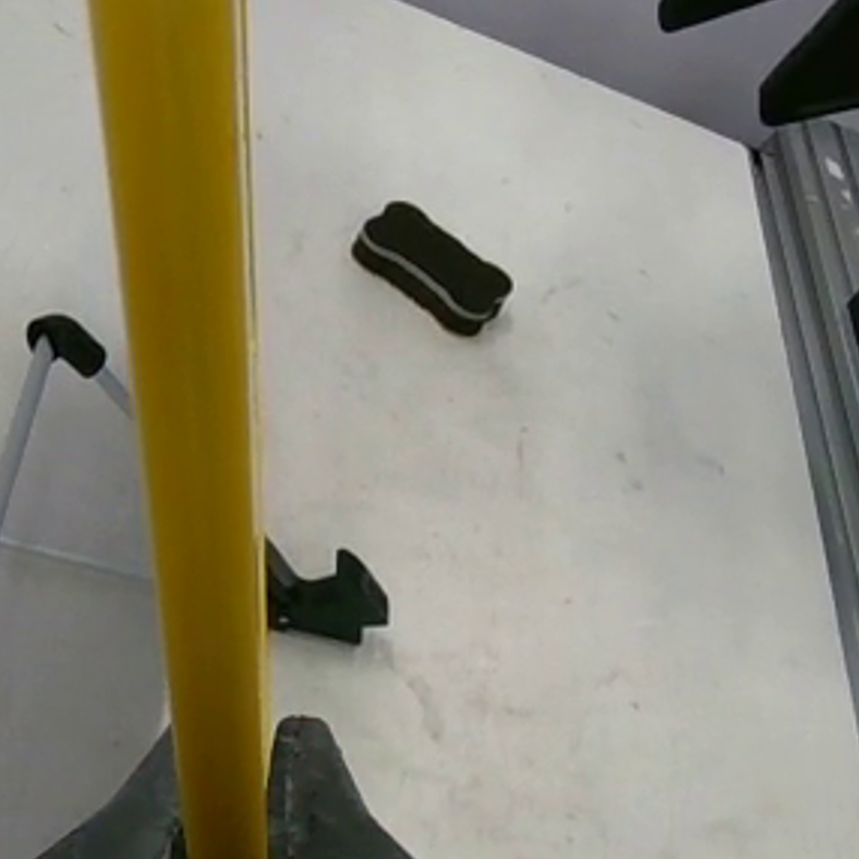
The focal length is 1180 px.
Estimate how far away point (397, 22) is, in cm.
69.1
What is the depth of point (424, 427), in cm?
49.6
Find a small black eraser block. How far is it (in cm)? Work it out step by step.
Pixel: (403, 250)
Endpoints: (370, 222), (493, 313)
Apparent size = sqrt((493 - 370)^2 + (313 - 222)^2) = 153 px
Actual size ≈ 7.1 cm
Depth = focal length * actual size / apparent size = 1180 * 7.1 / 153 = 54.8 cm
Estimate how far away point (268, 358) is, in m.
0.487
